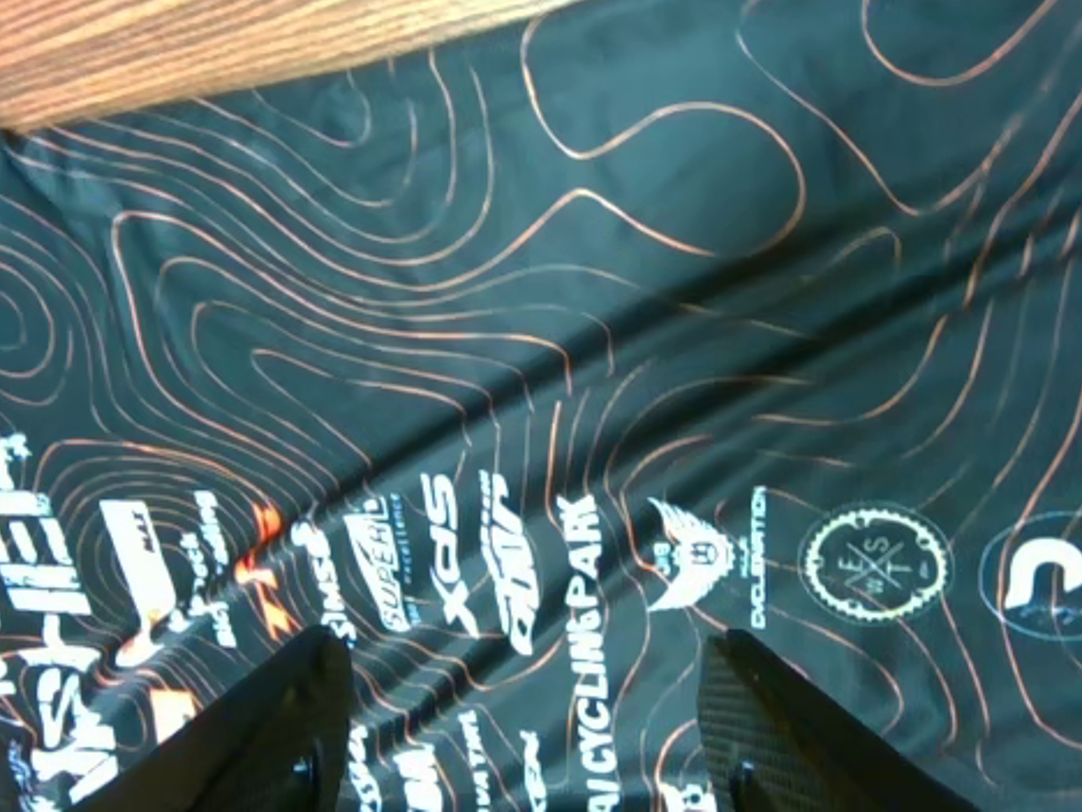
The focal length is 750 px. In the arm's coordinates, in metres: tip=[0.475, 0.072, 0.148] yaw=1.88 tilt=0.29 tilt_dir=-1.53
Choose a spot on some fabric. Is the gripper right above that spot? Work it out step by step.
Fabric: at (537, 350)
Where the gripper would land: (661, 341)
Error right in the picture ≈ -0.041 m
Error up in the picture ≈ -0.007 m
Picture right, in the arm's axes = (cos(yaw), sin(yaw)) = (cos(1.88), sin(1.88)) = (-0.304, 0.953)
Picture up, in the arm's axes = (-sin(yaw), cos(yaw)) = (-0.953, -0.304)
Move = error right × picture right + error up × picture up = -0.041 × (-0.304, 0.953) + (-0.007) × (-0.953, -0.304) = (0.019, -0.037) m
Target = tip + move = (0.475, 0.072) + (0.019, -0.037) = (0.494, 0.035) m
Distance to move = √(0.019² + (-0.037)²) = 0.042 m
Lined up (within 0.02 m)? 0.042 ≥ 0.02, so no
